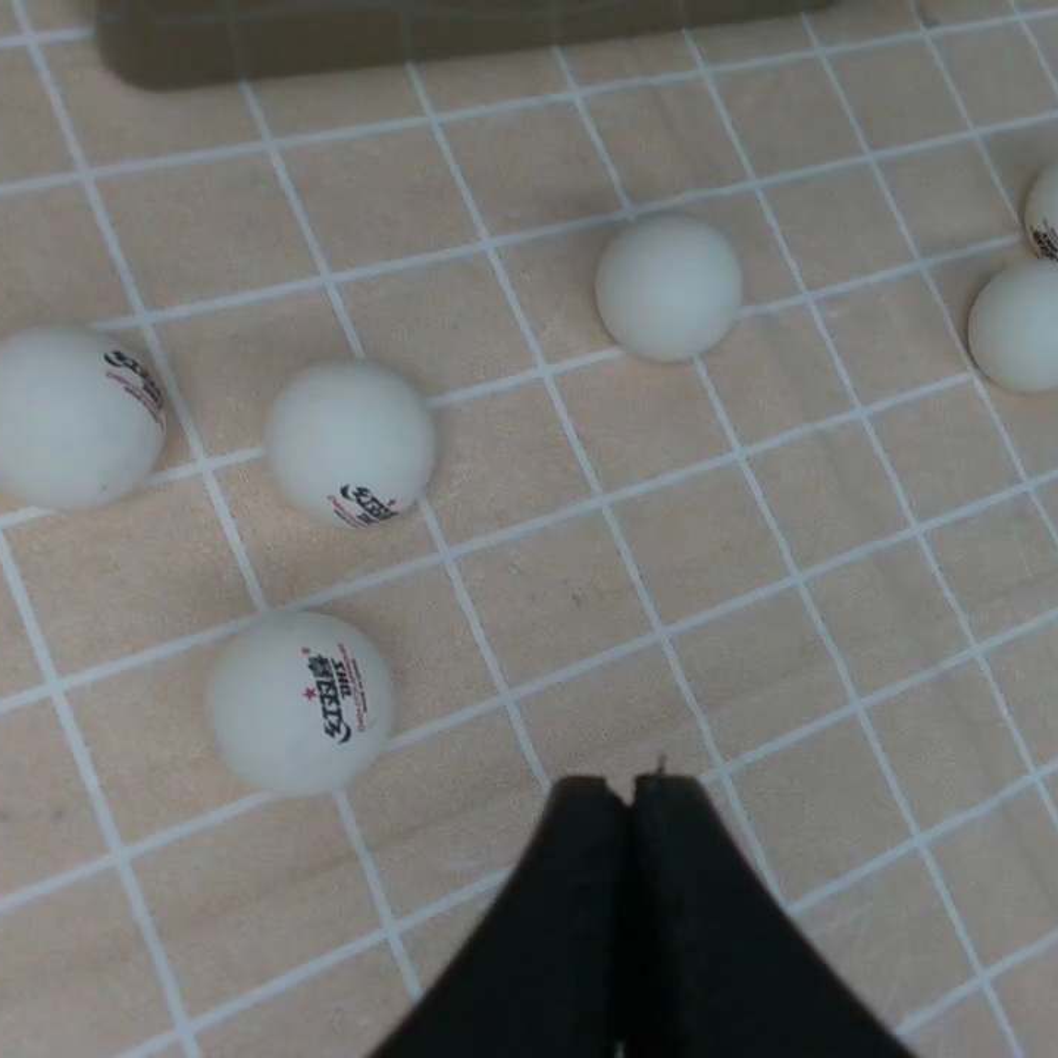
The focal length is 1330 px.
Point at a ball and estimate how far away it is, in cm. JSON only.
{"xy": [65, 406], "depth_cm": 27.6}
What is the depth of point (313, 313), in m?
0.346
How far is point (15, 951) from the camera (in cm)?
27.7
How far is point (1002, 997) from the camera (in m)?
0.368
